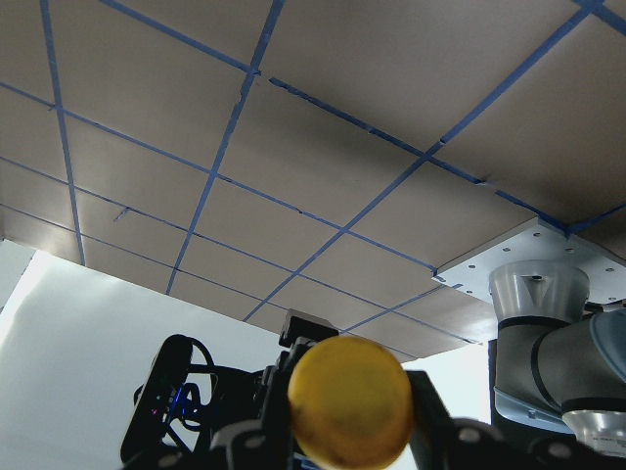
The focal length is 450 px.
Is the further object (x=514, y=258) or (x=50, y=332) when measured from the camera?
(x=50, y=332)

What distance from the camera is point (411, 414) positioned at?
0.137 metres

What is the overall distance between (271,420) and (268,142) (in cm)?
54.2

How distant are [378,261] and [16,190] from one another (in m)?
0.768

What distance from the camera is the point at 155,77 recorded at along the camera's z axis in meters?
0.573

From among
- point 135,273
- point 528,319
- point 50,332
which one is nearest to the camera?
point 528,319

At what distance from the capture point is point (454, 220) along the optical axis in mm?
688

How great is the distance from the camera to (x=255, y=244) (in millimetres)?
912

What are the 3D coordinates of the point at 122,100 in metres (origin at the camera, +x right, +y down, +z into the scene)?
(-0.265, -0.185, 0.625)

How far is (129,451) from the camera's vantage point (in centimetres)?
28.4

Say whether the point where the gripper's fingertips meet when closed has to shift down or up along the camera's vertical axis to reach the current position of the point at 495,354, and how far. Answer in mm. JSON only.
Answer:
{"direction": "down", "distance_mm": 148}

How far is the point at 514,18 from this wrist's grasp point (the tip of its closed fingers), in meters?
0.388

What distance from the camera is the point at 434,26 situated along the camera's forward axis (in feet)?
1.409

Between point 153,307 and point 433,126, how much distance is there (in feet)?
5.014

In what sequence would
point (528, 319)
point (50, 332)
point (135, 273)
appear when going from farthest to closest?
1. point (50, 332)
2. point (135, 273)
3. point (528, 319)

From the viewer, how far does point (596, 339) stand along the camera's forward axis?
532mm

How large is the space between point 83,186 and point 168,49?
0.451 metres

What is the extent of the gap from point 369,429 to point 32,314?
1.953m

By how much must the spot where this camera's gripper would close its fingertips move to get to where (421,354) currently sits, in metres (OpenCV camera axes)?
(0.282, 0.274, 1.101)

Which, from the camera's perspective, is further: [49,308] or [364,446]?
[49,308]

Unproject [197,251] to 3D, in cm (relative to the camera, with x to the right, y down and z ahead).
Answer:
(-26.2, 3.6, 101.1)

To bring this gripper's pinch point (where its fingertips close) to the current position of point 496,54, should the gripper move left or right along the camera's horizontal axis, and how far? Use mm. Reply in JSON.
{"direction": "right", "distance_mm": 163}

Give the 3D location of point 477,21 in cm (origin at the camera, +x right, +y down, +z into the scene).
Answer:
(14.9, -19.6, 41.5)

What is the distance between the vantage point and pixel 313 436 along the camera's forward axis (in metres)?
0.129

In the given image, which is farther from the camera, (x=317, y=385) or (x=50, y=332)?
(x=50, y=332)

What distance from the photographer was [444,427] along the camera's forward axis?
118 mm

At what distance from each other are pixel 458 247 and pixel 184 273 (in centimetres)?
69.5
